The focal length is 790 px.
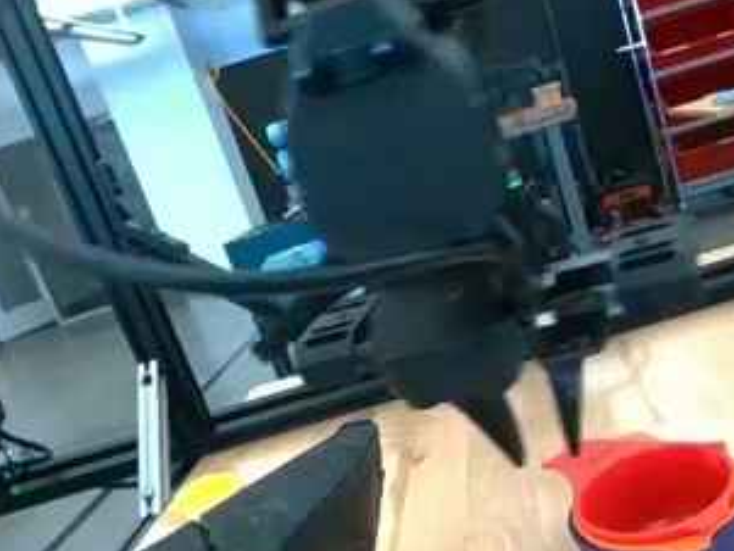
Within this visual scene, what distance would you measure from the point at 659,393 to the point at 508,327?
37.0cm

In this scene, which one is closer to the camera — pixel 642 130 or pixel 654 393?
pixel 654 393

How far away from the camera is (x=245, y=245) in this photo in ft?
9.346

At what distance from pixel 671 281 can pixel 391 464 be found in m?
0.390

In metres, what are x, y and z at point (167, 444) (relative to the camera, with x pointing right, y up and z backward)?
(-0.183, -0.159, -0.763)

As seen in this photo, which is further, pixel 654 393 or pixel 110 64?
pixel 110 64

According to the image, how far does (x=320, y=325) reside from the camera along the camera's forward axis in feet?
1.232

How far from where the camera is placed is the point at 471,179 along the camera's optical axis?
22.7 centimetres

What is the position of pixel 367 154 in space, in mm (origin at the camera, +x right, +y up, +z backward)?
(1, 34, -229)

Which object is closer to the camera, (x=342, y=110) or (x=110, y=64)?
(x=342, y=110)

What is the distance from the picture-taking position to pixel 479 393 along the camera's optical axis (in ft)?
0.911

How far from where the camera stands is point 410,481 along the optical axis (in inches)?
23.25

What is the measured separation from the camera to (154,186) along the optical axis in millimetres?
5301

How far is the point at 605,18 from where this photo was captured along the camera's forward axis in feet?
14.284

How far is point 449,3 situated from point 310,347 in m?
0.167

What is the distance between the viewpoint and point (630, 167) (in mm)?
4427

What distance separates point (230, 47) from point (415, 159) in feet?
16.988

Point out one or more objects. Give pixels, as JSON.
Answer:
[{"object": "orange cup", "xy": [659, 530]}]
